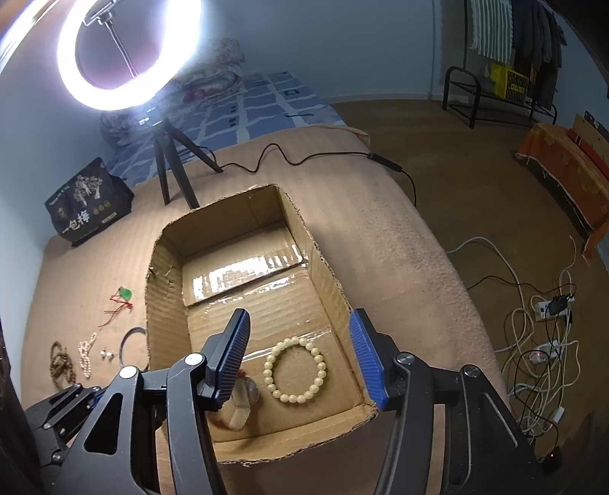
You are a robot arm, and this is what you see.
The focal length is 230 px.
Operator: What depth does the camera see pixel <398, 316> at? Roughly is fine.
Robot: ~9 in
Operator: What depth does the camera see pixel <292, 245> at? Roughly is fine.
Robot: ~11 in
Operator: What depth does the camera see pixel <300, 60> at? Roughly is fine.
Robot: ~44 in
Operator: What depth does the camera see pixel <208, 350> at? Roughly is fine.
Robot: ~3 in
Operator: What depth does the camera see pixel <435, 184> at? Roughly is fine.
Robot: ~31 in
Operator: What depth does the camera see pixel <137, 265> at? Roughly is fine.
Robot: ~12 in
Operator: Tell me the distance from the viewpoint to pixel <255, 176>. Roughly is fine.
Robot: ~16 in
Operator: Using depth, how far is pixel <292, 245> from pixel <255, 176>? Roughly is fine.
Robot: ~7 in
